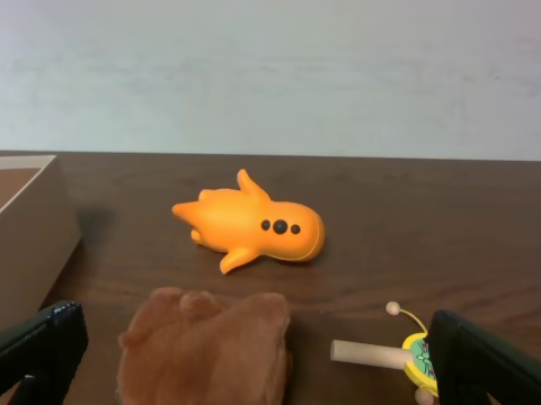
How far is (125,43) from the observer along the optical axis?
1.764 ft

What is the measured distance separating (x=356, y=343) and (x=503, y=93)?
1.619 feet

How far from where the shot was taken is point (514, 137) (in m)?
0.60

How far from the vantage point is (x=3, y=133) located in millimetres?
615

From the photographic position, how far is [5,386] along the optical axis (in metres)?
0.07

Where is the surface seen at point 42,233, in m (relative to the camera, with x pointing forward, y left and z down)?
(0.323, 0.209, 0.028)

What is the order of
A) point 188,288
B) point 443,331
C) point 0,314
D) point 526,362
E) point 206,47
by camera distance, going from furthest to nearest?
point 206,47 > point 188,288 > point 0,314 > point 443,331 > point 526,362

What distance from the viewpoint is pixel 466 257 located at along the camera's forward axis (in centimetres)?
39.0

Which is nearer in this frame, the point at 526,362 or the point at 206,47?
the point at 526,362

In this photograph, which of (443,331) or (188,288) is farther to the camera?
(188,288)

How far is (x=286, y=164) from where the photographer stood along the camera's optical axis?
1.935 feet

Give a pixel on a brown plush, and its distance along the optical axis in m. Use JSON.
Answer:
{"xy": [206, 344], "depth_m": 0.206}

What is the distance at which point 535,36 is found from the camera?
0.53 meters

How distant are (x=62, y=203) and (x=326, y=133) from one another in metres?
0.41

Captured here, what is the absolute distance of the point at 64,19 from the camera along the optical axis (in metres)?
0.52

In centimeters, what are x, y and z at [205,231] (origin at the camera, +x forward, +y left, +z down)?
(36.6, 6.6, 2.9)

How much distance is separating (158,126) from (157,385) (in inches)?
18.93

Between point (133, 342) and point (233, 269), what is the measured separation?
0.15 meters
